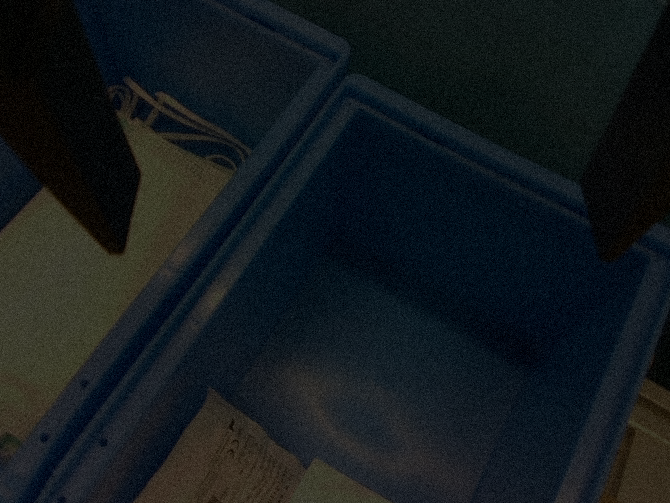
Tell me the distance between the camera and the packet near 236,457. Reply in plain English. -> Roughly 28.1 cm.
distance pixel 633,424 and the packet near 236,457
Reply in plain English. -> About 20.0 cm apart.
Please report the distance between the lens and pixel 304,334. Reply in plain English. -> Somewhere near 33.1 cm.
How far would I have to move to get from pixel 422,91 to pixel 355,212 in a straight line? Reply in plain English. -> Approximately 9.3 cm.
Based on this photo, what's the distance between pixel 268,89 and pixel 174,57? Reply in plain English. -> Close to 5.7 cm.
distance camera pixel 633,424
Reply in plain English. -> Looks like 33.1 cm.
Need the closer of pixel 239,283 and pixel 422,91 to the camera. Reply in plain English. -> Pixel 239,283, I think.
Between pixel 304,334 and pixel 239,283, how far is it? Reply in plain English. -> It comes to 10.5 cm.
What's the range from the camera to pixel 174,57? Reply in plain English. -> The camera is 33.3 cm from pixel 174,57.
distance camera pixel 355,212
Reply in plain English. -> 32.2 cm from the camera.
